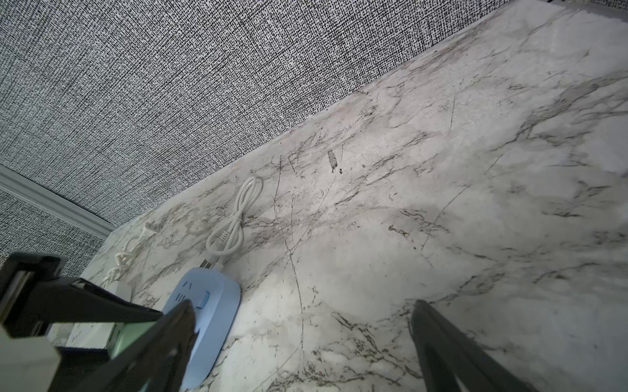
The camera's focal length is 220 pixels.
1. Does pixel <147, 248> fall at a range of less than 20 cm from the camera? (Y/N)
N.
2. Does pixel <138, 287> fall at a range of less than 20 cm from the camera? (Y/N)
N.
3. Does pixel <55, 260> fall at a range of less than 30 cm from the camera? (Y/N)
Y.
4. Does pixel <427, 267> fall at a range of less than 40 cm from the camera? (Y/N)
Y.
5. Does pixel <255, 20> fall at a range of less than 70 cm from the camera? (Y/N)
Y.
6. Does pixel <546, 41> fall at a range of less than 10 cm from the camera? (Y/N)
N.
